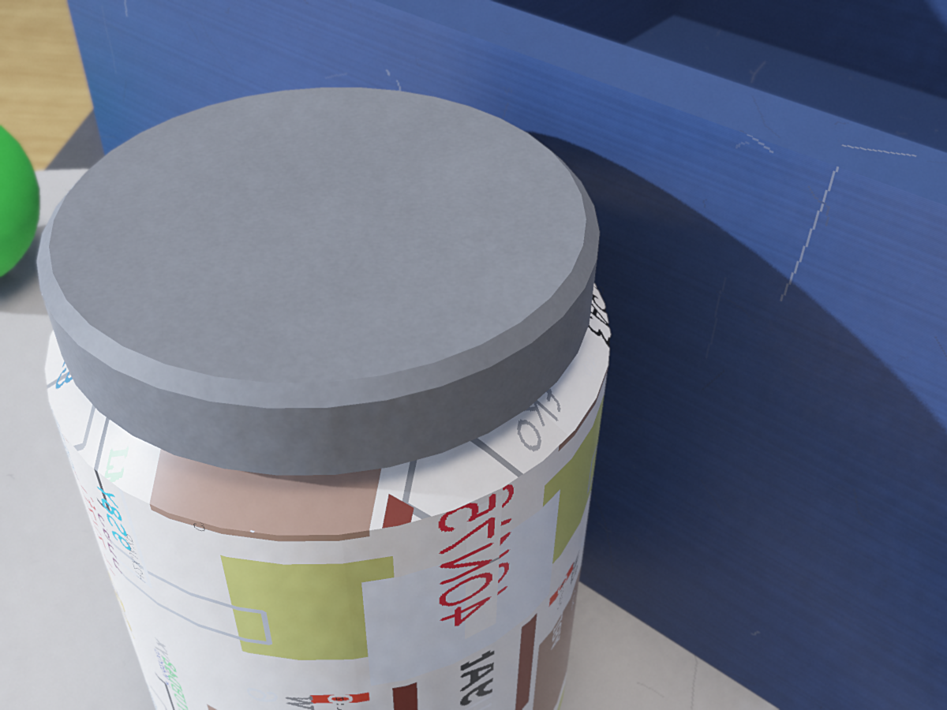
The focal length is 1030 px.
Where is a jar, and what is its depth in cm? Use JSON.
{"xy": [333, 400], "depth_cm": 11.5}
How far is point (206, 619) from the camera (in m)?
0.140
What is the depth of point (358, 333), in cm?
12.2
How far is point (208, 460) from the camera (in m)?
0.123
